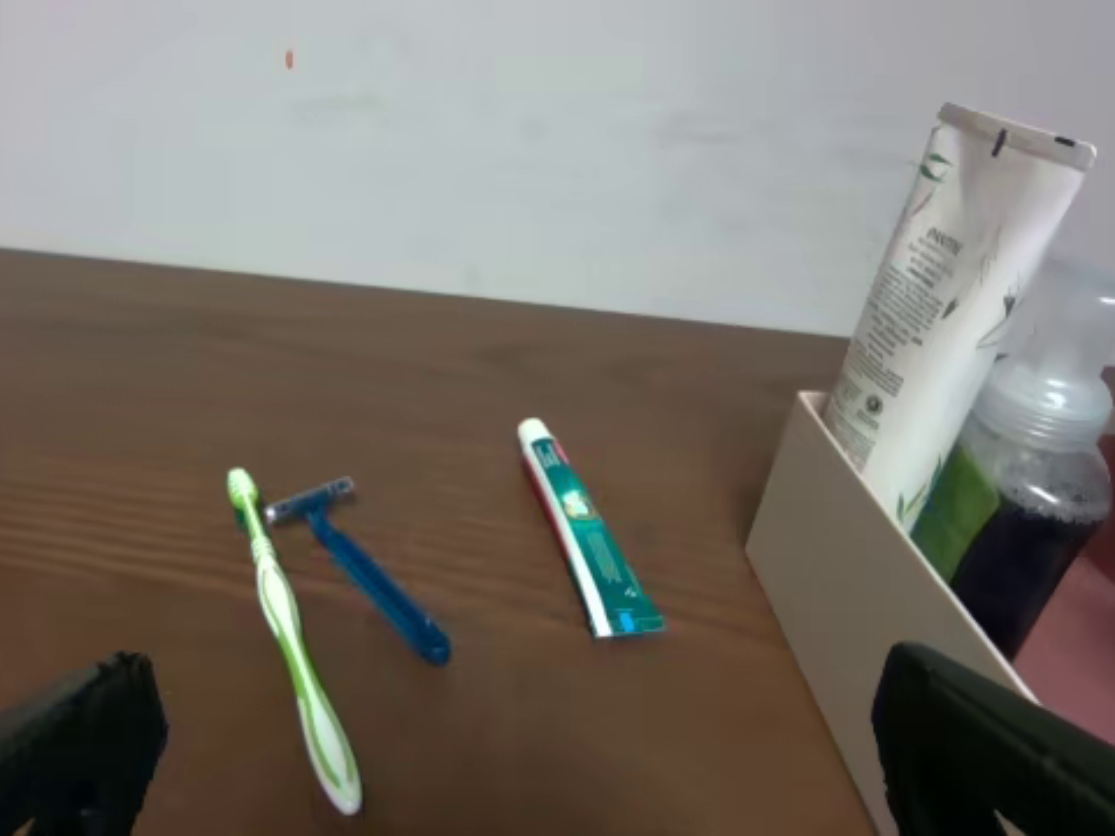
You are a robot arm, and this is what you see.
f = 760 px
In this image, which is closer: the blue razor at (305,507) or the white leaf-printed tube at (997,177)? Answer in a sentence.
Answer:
Checking the blue razor at (305,507) against the white leaf-printed tube at (997,177), the one with less depth is the white leaf-printed tube.
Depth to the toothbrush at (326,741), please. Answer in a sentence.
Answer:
Seen from the camera, the toothbrush at (326,741) lies at a depth of 25.6cm.
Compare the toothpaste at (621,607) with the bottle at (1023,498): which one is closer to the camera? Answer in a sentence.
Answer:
The toothpaste at (621,607) and the bottle at (1023,498) differ in depth, and the closer of them is the bottle.
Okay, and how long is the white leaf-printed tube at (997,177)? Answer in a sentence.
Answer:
The overall length of the white leaf-printed tube at (997,177) works out to 12.7cm.
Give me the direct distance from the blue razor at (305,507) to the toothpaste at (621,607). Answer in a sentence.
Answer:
Measured in 3D, the distance from the blue razor at (305,507) to the toothpaste at (621,607) is 15.9cm.
